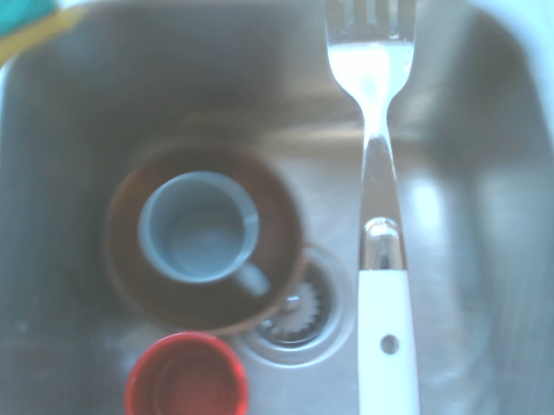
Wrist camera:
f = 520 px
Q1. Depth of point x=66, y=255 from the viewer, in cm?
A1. It's about 43.7 cm away.

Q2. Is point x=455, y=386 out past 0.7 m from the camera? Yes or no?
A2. no

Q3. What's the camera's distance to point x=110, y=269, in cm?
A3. The depth is 44.1 cm.

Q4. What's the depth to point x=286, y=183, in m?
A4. It's about 0.478 m away.

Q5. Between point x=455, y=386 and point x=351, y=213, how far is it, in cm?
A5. Somewhere around 18.1 cm.

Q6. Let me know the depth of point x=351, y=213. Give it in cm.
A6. Roughly 51.6 cm from the viewpoint.

